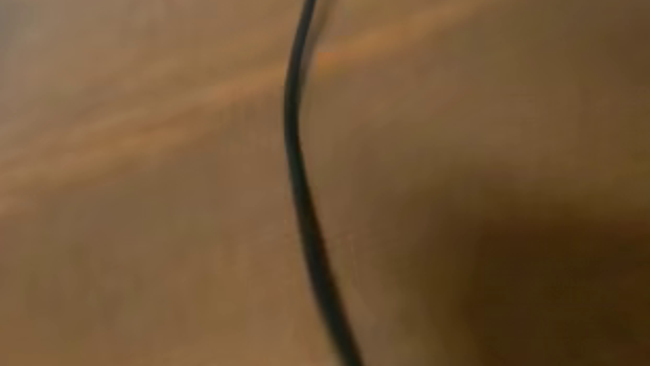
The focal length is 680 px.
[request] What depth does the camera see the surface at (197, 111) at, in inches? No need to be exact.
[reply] Estimated at 11 inches.
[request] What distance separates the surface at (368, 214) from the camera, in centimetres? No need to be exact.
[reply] The surface at (368, 214) sits about 23 centimetres away.
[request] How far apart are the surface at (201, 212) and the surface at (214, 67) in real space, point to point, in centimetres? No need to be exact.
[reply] About 7 centimetres, straight-line.
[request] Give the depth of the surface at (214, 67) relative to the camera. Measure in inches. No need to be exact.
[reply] The depth is 12 inches.
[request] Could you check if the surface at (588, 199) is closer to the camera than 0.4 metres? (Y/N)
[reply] Y.
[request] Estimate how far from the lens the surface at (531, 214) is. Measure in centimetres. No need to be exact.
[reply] 21 centimetres from the camera.
